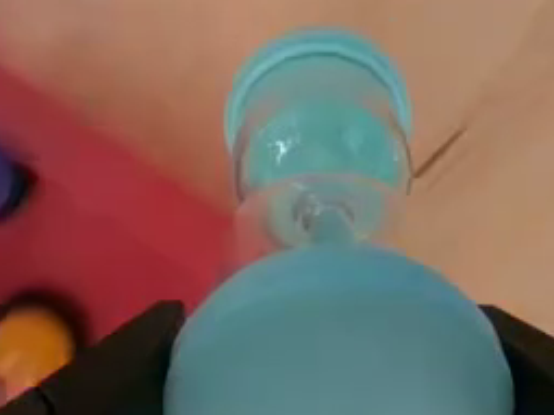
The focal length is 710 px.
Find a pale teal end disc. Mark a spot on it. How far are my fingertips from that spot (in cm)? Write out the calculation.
Where the fingertips would meet: pixel (321, 334), depth ≈ 11.0 cm
Pale teal end disc: pixel (340, 398), depth ≈ 8.7 cm
Forward = object depth − fingertip depth = 8.7 − 11.0 = -2.3 cm
Right of the fingertips ≈ 0.0 cm
Down from the fingertips ≈ 0.4 cm
Straight-line distance = √(forward² + right² + down²) = √((-2.3)² + 0.0² + 0.4²) = 2.3 cm
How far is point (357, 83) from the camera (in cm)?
14.2
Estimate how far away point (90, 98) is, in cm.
27.8
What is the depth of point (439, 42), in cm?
25.2
